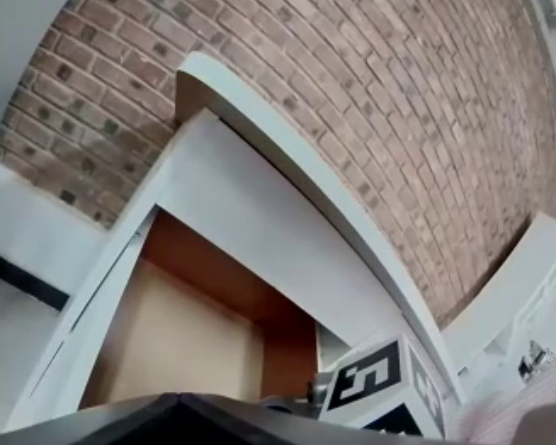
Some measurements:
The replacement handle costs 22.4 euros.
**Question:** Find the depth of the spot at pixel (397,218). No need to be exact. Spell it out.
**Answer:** one thousand fifty-two millimetres

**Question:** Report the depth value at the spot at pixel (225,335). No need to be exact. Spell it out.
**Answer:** three hundred forty-six millimetres

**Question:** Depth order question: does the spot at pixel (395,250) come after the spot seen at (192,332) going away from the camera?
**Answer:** yep

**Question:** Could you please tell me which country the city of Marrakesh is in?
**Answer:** Morocco

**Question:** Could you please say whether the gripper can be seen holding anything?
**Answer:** No object can clearly be seen in the gripper's grasp.

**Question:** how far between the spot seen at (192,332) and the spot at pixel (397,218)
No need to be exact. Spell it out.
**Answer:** nine hundred fifty-three millimetres

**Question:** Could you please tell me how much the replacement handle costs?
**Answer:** 22.4 euros

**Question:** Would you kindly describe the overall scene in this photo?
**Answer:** A wide-angle, curved view shows a white piece of furniture with an open compartment that has a brown and beige interior, set in front of a brick-patterned wall. At the bottom are dark parts at the camera's edge and a white cube with black square markings. Some pale pinkish material is visible in the lower right corner.

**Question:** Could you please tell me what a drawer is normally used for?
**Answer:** A drawer is normally used for storing and organising items such as clothes or household belongings.

